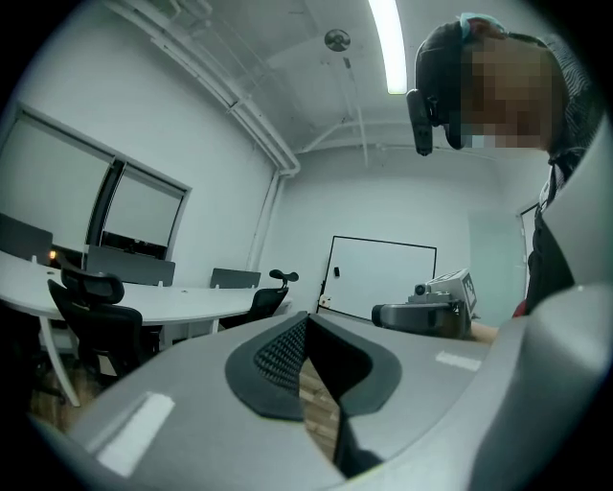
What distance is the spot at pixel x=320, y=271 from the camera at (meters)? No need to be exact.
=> About 2.03 m from the camera.
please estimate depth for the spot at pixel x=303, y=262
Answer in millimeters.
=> Somewhere near 2159 mm.
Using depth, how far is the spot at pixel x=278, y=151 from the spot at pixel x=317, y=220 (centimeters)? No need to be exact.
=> It's about 123 cm.
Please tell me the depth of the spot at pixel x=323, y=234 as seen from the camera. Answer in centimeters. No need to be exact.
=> 214 cm, roughly.
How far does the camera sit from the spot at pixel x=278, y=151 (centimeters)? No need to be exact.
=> Maybe 197 cm.
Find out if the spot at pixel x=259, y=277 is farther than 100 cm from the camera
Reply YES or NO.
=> YES
